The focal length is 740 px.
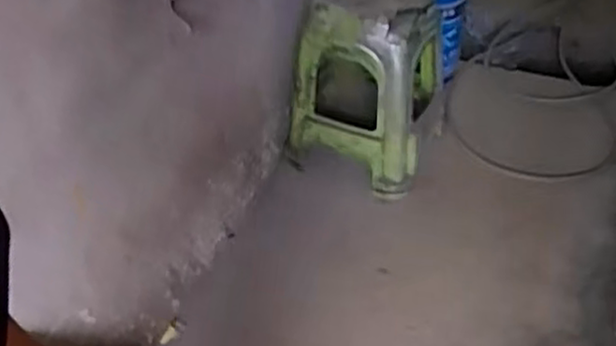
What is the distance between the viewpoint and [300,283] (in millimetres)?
1735

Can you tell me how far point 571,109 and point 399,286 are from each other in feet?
2.856

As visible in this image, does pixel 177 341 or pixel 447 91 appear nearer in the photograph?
pixel 177 341

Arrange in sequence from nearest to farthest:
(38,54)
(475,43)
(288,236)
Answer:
1. (38,54)
2. (288,236)
3. (475,43)

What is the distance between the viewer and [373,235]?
184.5 centimetres

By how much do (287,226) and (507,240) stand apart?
1.897 feet

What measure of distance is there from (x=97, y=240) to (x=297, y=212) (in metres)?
0.717

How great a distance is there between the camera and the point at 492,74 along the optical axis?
2.315m

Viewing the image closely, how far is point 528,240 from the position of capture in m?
1.811

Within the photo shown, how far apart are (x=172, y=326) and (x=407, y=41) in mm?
834

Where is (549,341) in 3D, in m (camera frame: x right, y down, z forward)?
(0.530, 0.371, 1.630)

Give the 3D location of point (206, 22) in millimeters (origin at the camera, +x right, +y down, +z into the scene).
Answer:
(-202, -299, 1461)

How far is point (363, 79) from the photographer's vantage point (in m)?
1.909

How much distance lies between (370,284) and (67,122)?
2.772 ft

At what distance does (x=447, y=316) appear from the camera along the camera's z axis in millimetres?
1670

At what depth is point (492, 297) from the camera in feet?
5.633

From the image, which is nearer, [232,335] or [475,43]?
[232,335]

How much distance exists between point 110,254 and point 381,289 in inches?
25.58

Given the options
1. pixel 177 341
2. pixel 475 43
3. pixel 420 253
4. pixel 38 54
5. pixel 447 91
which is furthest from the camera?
pixel 475 43

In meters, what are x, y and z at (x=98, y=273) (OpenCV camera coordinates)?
(-0.400, 0.192, 1.412)

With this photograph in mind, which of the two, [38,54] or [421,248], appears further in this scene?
[421,248]

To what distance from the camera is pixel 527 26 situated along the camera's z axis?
244.3cm

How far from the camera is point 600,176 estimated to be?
197.4 centimetres
